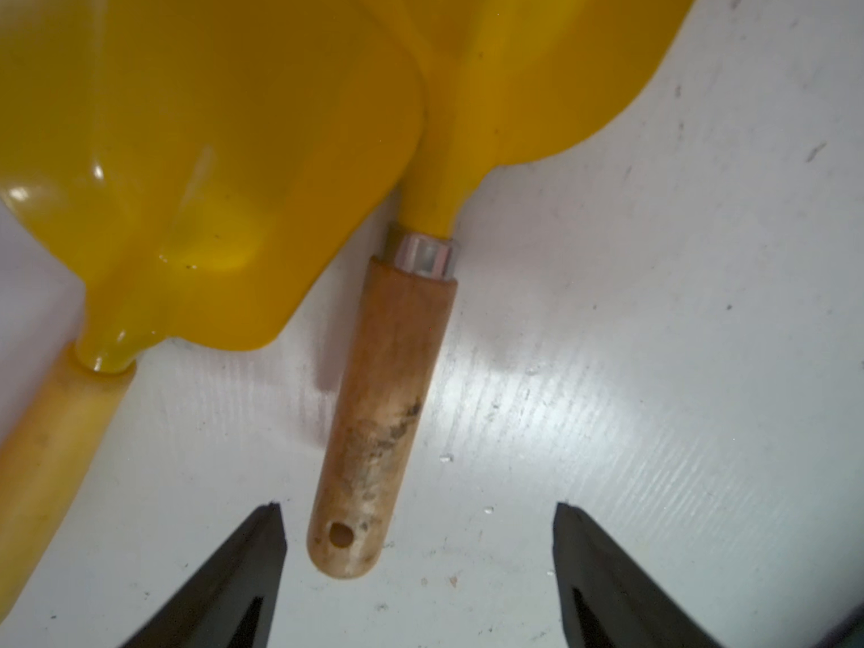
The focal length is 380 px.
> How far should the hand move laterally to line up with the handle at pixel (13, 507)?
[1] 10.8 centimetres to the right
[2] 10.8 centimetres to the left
2
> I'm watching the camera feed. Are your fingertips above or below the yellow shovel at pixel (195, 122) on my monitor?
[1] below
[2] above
1
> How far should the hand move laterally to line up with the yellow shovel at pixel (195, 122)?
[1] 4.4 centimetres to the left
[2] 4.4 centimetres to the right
1
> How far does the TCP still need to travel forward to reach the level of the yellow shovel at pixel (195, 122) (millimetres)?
22 millimetres
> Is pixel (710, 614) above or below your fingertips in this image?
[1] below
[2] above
1
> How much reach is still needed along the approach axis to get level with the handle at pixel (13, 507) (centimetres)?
0.7 centimetres
